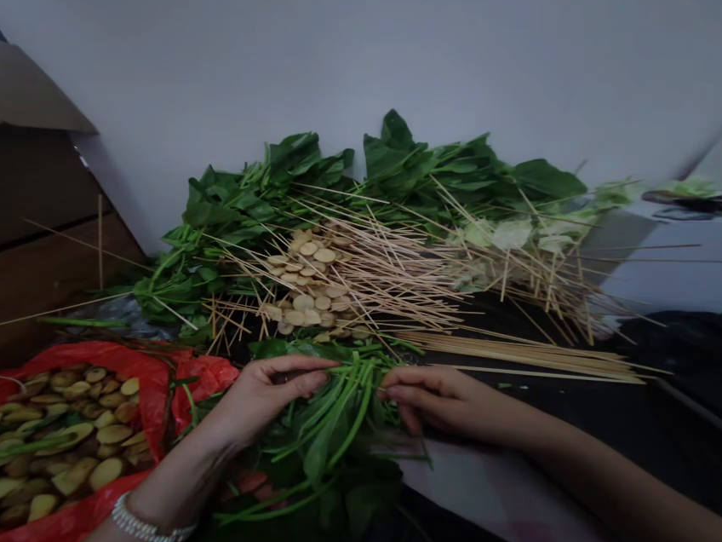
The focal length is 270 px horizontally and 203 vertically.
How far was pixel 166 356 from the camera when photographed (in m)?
0.324

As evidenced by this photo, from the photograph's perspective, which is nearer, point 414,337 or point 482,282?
point 414,337

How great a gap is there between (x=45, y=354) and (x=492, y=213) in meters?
0.764

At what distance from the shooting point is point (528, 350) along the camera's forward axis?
416mm

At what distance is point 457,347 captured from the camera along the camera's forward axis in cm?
41.6

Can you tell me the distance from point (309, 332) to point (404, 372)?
8.03 inches

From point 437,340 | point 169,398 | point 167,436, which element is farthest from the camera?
point 437,340

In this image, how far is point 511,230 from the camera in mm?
502

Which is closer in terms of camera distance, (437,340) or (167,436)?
(167,436)

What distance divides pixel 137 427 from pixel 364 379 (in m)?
0.279

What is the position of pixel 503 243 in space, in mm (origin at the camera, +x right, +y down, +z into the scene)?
(233, -56, 495)

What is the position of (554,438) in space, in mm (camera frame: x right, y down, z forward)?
(132, 154, 192)

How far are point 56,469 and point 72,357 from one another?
172mm

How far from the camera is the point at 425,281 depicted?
17.06 inches

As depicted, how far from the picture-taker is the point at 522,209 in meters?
0.479

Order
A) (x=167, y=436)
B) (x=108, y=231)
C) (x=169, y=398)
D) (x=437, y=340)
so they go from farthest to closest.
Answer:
(x=108, y=231) → (x=437, y=340) → (x=169, y=398) → (x=167, y=436)

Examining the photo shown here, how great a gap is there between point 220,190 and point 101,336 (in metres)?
0.362

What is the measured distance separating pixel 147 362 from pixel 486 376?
0.458 meters

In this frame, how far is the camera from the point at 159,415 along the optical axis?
248 millimetres

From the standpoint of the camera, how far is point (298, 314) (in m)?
0.394

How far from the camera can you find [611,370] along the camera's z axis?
39.2 cm

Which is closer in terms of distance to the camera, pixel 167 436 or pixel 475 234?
pixel 167 436

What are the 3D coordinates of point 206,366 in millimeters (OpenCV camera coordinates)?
(-206, 169, 313)
